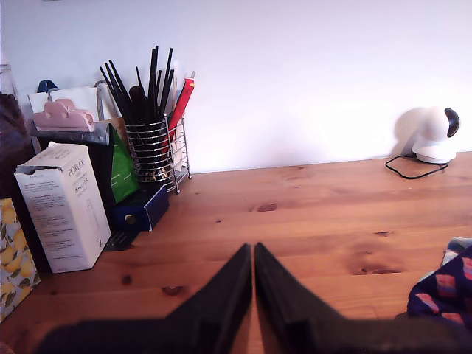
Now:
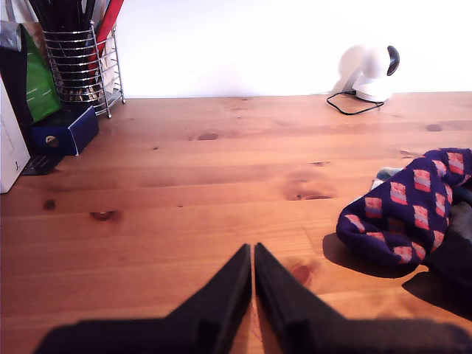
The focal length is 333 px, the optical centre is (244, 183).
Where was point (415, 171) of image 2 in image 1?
out of view
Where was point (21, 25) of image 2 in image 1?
[109, 124]
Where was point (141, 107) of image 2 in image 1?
[206, 181]
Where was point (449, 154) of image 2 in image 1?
out of view
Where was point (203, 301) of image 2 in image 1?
on the gripper
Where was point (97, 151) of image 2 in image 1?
[167, 226]
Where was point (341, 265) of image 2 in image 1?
hidden
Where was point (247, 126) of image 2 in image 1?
[305, 195]
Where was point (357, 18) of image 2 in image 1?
[409, 86]
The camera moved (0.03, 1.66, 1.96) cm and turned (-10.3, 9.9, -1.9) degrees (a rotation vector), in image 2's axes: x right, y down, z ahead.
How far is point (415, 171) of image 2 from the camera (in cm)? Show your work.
In image 1: out of view, so can't triangulate
Depth by eye ~ 33.0 cm
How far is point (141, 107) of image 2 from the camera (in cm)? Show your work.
In image 1: (206, 181)
Lens distortion: small
Without the rotation = (206, 181) rotated by (10.3, -9.9, 1.9) degrees = (146, 117)
Disparity in y = 117 - 107 = 10 px
Pixels from centre = 117 - 183 = -66 px
Depth = (focal length * move down - pixels from centre * move ahead) / disparity = (333 * 1.66 - (-66) * 1.96) / 10 = (552.78 - (-129.36)) / 10 = 682.14 / 10 = 68.2 cm
